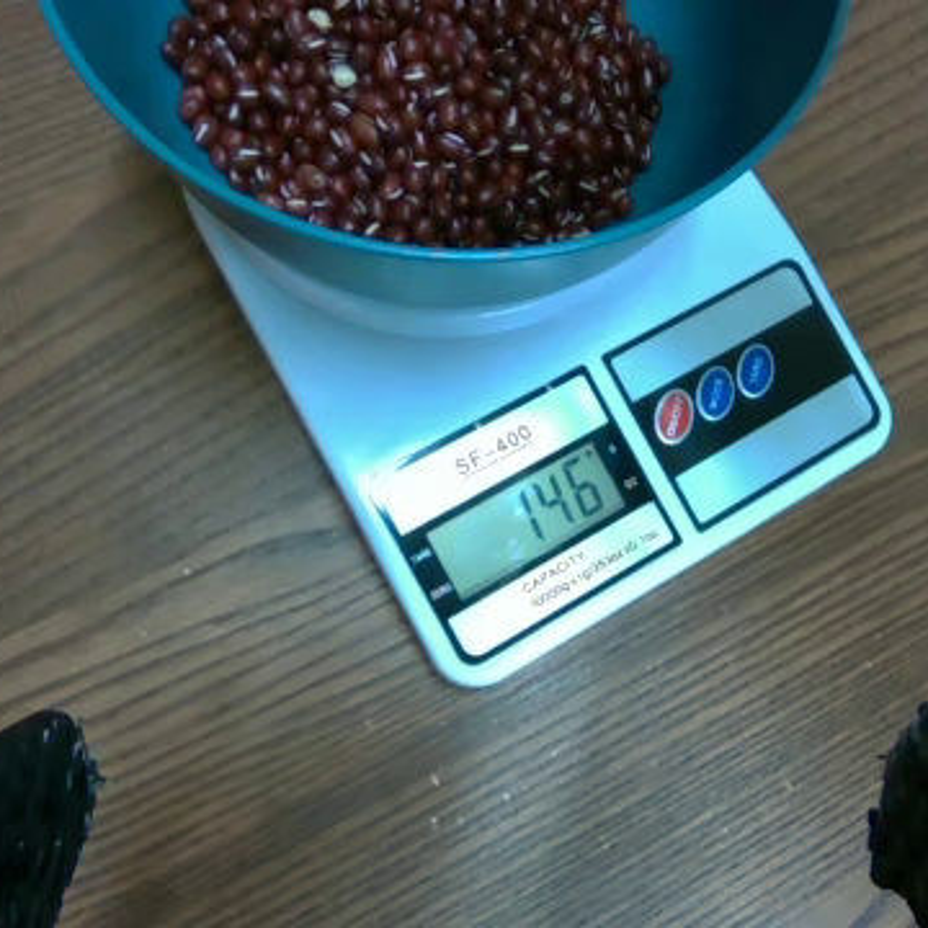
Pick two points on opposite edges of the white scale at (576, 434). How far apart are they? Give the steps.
Real size ≈ 14.9 cm
Opposite edges: (322, 453), (773, 209)
Size in the image = √((773 − 322)² + (453 − 209)²) = 513 px
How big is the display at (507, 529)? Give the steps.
Real size ≈ 5.1 cm
Opposite edges: (444, 565), (610, 471)
Size in the image = √((610 − 444)² + (565 − 471)²) = 191 px
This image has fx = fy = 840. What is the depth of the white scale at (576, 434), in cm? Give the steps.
Distance = focal length × real size / size in the image = 840 × 14.9 / 513 = 24.4 cm
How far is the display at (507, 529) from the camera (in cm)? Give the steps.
Distance = focal length × real size / size in the image = 840 × 5.1 / 191 = 22.4 cm
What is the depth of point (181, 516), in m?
0.23
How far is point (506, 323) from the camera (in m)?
0.21
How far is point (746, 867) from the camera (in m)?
0.23
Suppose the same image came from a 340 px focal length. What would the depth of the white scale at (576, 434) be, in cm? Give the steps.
Distance = focal length × real size / size in the image = 340 × 14.9 / 513 = 9.9 cm
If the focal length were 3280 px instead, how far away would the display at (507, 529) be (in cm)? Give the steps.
Distance = focal length × real size / size in the image = 3280 × 5.1 / 191 = 87.6 cm
